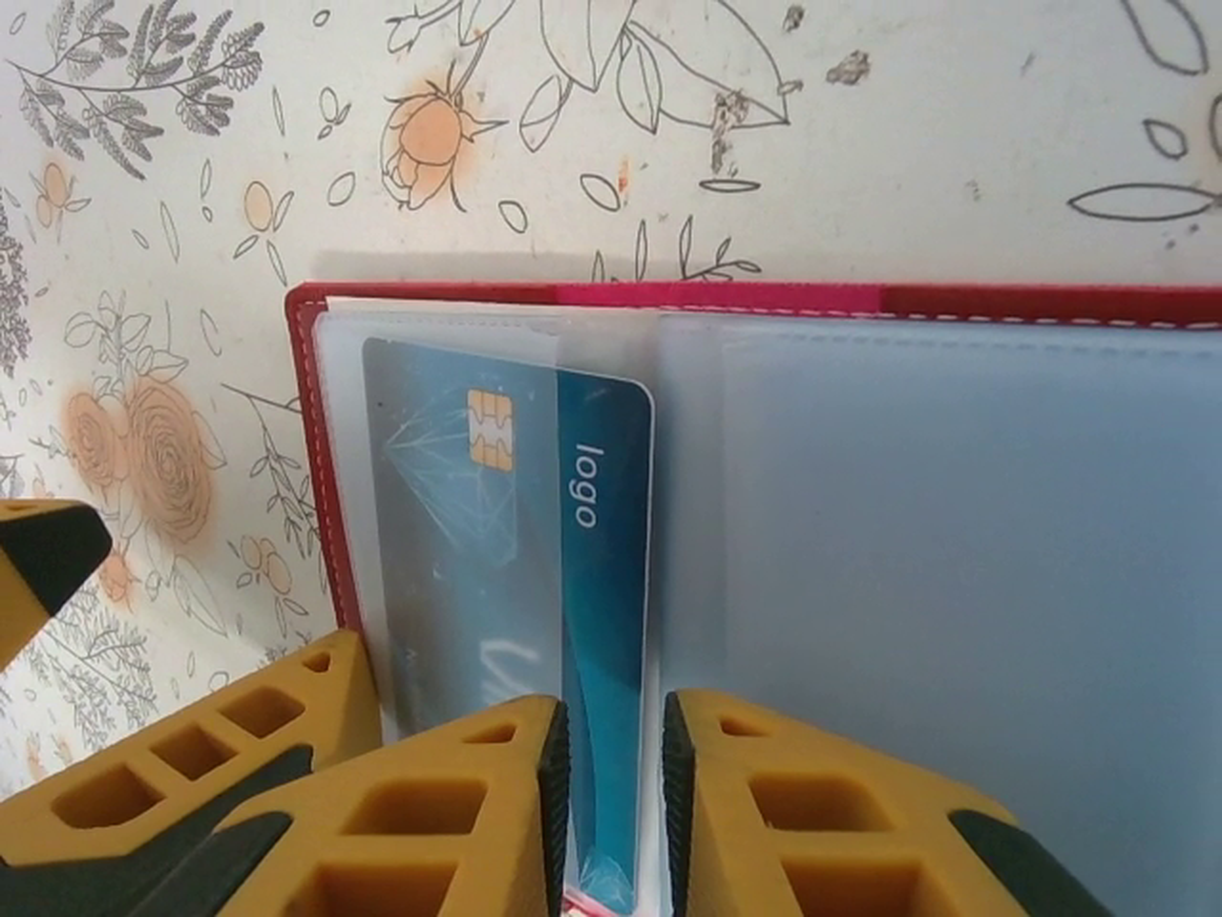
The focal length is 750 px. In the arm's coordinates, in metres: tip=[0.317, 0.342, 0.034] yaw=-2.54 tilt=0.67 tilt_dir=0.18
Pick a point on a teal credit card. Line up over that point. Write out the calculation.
Teal credit card: at (602, 554)
Where the gripper would land: (679, 682)
Offset right in the image ≈ -0.010 m
Offset up in the image ≈ 0.019 m
Image right, in the arm's axes = (cos(yaw), sin(yaw)) = (cos(-2.54), sin(-2.54)) = (-0.824, -0.566)
Image up, in the arm's axes = (-sin(yaw), cos(yaw)) = (0.566, -0.824)
Move = offset right × image right + offset up × image up = -0.010 × (-0.824, -0.566) + 0.019 × (0.566, -0.824) = (0.019, -0.010) m
New position = tip + move = (0.317, 0.342) + (0.019, -0.010) = (0.336, 0.332) m
Length of the move = √(0.019² + (-0.010)²) = 0.021 m
Lined up already (within 0.02 m)? 0.021 ≥ 0.02, so no
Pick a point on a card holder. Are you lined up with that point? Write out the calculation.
Card holder: at (764, 298)
Where the gripper would land: (679, 682)
Offset right in the image ≈ 0.010 m
Offset up in the image ≈ 0.053 m
Image right, in the arm's axes = (cos(yaw), sin(yaw)) = (cos(-2.54), sin(-2.54)) = (-0.824, -0.566)
Image up, in the arm's axes = (-sin(yaw), cos(yaw)) = (0.566, -0.824)
Move = offset right × image right + offset up × image up = 0.010 × (-0.824, -0.566) + 0.053 × (0.566, -0.824) = (0.022, -0.049) m
New position = tip + move = (0.317, 0.342) + (0.022, -0.049) = (0.339, 0.293) m
Length of the move = √(0.022² + (-0.049)²) = 0.054 m
Lined up (within 0.02 m)? 0.054 ≥ 0.02, so no
